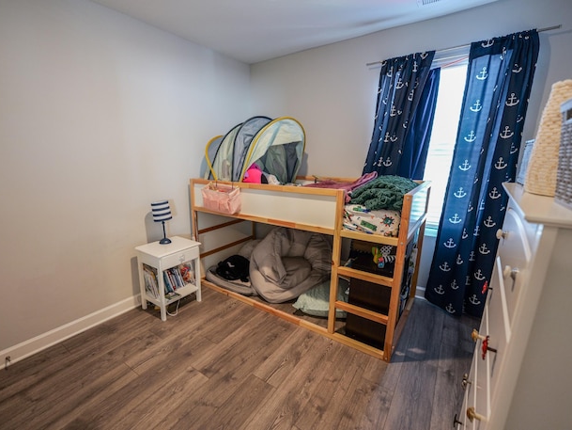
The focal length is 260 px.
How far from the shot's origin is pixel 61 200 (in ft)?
5.70

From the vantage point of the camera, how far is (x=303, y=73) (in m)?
2.73

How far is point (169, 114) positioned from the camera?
231cm

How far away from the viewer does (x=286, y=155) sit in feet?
8.69

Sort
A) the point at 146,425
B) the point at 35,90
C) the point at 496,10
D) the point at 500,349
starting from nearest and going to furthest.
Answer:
1. the point at 500,349
2. the point at 146,425
3. the point at 35,90
4. the point at 496,10

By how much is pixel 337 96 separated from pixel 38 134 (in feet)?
7.84

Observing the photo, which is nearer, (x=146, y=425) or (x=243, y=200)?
(x=146, y=425)

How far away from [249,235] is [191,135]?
4.64 ft

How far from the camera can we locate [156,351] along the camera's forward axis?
1745 millimetres

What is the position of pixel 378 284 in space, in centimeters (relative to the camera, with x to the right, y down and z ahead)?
(62, 47, 174)

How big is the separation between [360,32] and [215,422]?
301 cm

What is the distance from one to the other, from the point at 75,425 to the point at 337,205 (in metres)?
1.83

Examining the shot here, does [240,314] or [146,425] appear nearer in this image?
[146,425]

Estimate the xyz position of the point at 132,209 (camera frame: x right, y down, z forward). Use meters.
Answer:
(-1.29, -0.05, 2.14)

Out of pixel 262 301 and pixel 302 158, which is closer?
pixel 262 301

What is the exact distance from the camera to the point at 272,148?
255cm

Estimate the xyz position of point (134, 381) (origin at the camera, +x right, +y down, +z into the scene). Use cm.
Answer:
(-90, 98, 151)

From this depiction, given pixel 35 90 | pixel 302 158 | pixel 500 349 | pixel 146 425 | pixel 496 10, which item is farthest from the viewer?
pixel 302 158

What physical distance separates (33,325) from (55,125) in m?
1.34

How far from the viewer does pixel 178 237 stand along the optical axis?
2393 mm

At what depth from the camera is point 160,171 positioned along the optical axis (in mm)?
2309

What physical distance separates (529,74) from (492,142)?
46 cm

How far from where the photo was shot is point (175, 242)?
7.44 ft
